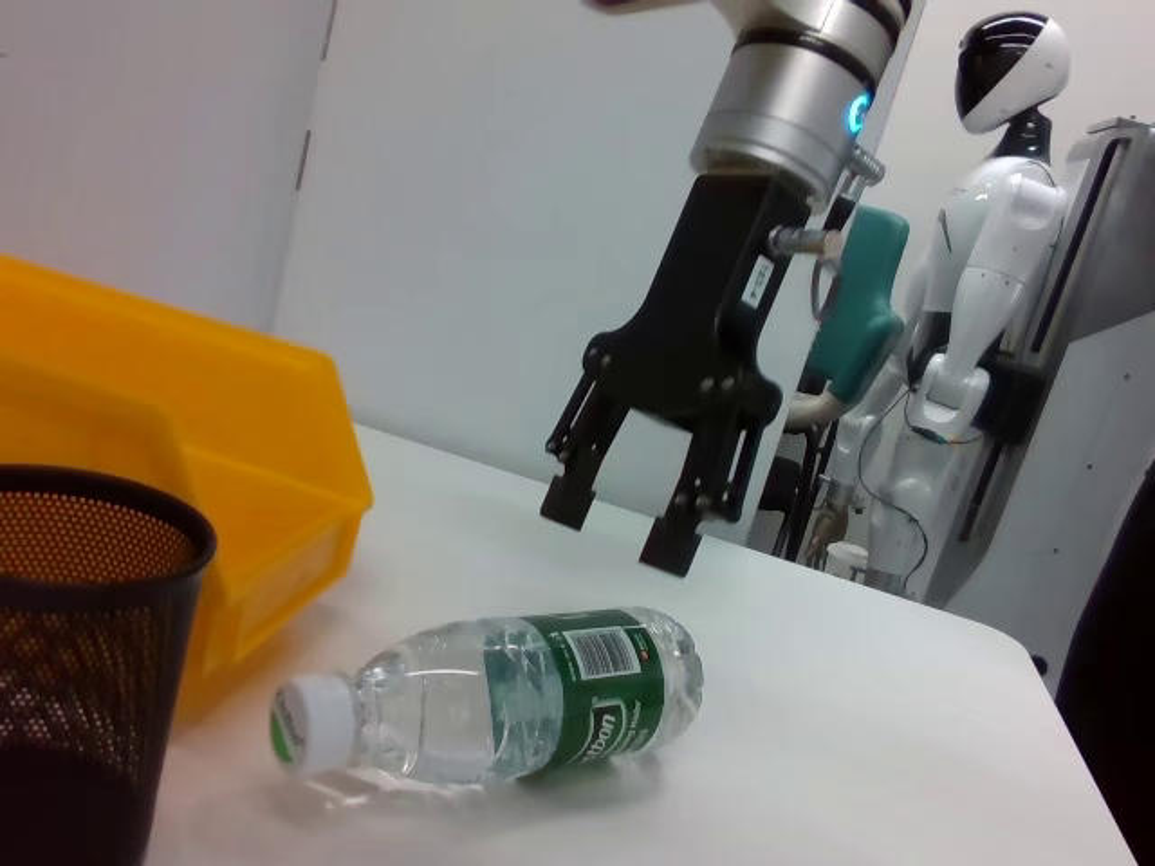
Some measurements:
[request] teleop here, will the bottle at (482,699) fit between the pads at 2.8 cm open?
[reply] nope
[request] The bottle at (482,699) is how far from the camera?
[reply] 39.5 cm
